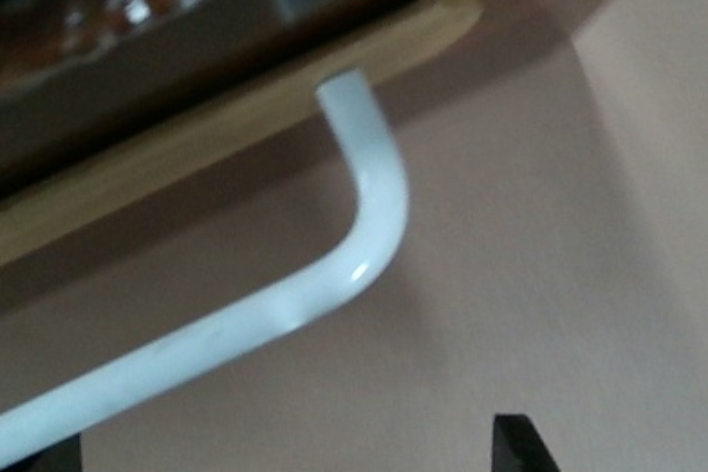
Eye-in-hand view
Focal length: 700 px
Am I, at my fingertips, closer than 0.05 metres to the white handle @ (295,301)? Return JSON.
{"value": false}
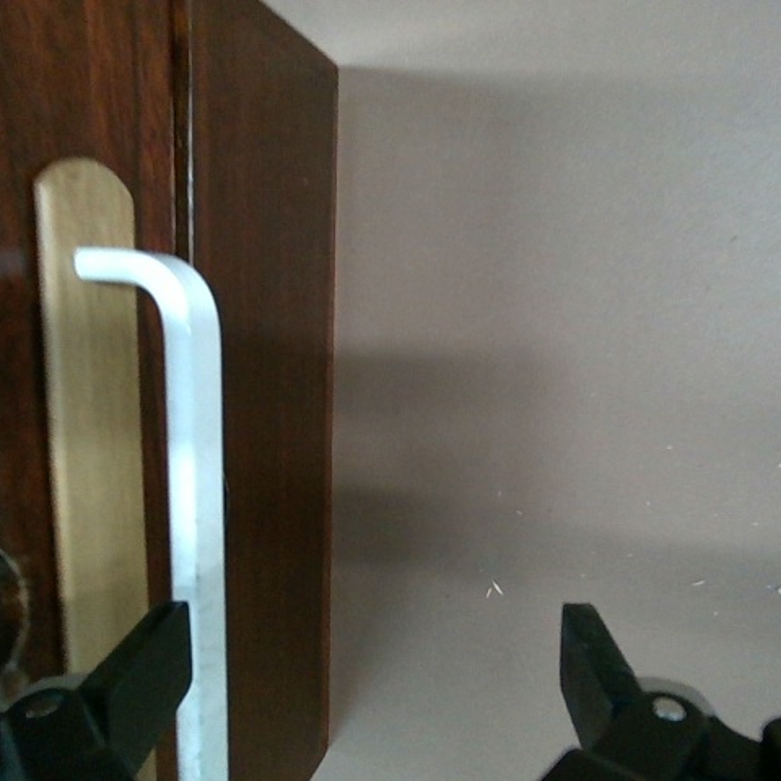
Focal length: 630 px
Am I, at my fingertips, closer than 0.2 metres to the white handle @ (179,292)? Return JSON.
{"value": true}
